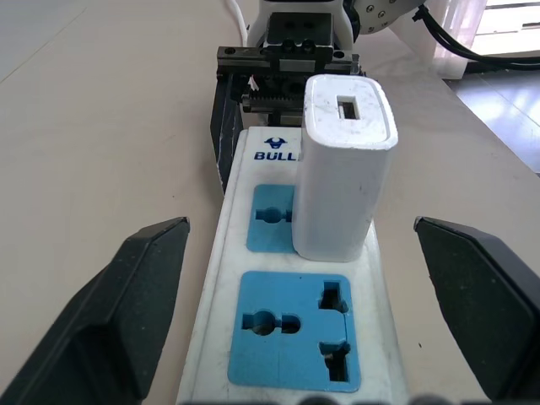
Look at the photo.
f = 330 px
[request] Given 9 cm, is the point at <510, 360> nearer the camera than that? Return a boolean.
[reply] True
